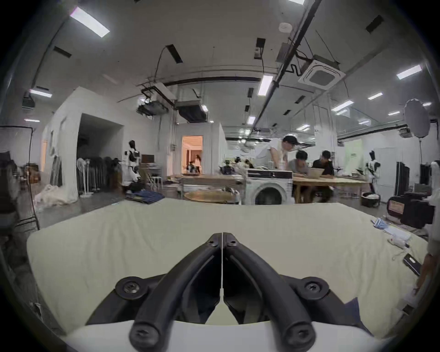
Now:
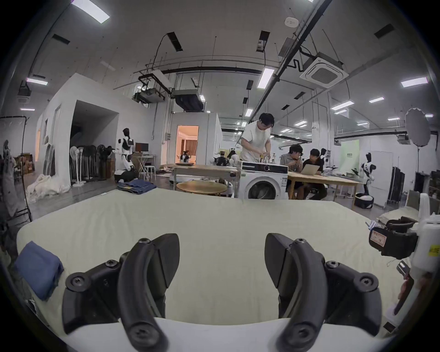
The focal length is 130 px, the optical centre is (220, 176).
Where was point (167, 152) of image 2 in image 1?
[173, 162]
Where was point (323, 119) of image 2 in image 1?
[325, 121]
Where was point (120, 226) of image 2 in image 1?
[133, 234]
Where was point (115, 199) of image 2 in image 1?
[125, 209]
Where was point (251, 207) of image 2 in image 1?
[257, 214]
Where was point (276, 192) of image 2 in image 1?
[282, 197]
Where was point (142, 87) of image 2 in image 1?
[145, 100]
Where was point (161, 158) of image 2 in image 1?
[167, 169]
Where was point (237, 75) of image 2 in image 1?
[238, 84]
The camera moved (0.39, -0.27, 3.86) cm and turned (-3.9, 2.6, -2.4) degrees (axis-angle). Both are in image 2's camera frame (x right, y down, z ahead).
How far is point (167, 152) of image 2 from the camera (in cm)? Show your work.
Same point in image 1: (173, 162)
Lens distortion: small
Corrected for the turn = (173, 162) rotated by (3.9, -2.6, 2.4) degrees = (167, 150)
Parallax in y = 150 - 152 = -2 px, too small to triangulate
Depth by eye ≈ 615.5 cm
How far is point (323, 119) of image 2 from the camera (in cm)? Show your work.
Same point in image 1: (325, 121)
Lens distortion: too large to triangulate
Depth by eye ≈ 487.3 cm
